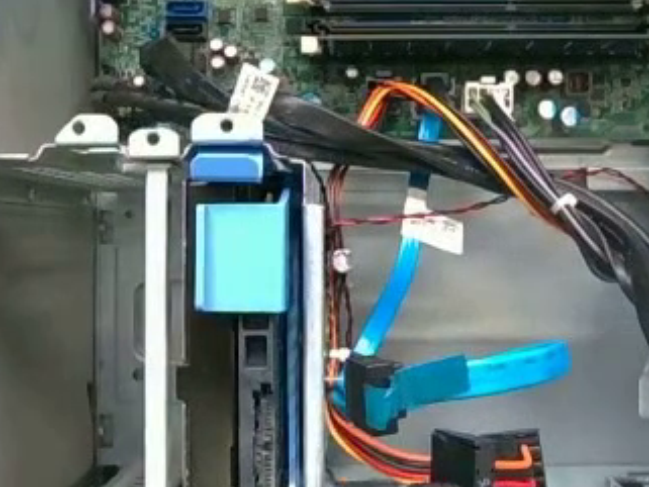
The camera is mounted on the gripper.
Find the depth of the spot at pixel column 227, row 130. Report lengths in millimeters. 196 mm
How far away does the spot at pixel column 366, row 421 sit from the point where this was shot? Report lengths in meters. 0.247 m
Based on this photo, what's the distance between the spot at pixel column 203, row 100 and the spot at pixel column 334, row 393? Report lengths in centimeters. 10.8 cm
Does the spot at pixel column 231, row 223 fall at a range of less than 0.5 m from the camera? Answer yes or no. Yes
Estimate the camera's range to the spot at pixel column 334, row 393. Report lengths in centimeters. 26.1 cm
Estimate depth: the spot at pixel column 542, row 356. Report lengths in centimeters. 21.5 cm
